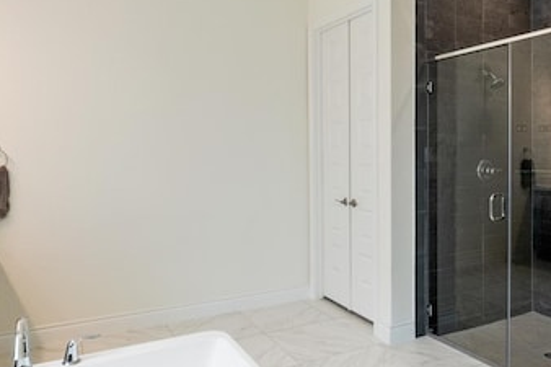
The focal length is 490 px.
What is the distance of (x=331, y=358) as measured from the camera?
3.16 metres

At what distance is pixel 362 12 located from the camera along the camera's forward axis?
3496mm

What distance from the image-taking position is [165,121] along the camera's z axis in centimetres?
378

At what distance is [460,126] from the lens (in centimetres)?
322

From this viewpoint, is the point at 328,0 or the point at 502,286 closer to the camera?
the point at 502,286

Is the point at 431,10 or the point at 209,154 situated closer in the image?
the point at 431,10

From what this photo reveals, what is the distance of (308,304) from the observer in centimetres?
419

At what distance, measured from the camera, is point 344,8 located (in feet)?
12.0

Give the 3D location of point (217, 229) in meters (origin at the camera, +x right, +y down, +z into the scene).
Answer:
(-0.44, 0.35, 3.99)

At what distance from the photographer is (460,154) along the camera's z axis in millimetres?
3256

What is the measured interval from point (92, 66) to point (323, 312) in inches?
99.9

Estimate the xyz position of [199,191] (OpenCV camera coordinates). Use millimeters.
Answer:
(-568, 53, 3915)

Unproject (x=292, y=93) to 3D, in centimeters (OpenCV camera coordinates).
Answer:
(16, -77, 415)

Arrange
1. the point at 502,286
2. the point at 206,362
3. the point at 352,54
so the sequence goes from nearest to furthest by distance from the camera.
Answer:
the point at 206,362 → the point at 502,286 → the point at 352,54

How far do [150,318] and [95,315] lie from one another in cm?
38

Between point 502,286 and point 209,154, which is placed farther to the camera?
point 209,154

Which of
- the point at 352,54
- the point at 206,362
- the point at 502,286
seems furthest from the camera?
the point at 352,54

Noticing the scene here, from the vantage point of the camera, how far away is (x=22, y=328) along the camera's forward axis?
1838 millimetres

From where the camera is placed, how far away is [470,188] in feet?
10.5

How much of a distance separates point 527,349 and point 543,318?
24 centimetres

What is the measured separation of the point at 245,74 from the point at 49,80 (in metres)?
1.38

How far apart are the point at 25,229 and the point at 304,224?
2.06m

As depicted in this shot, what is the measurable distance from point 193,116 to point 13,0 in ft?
4.48
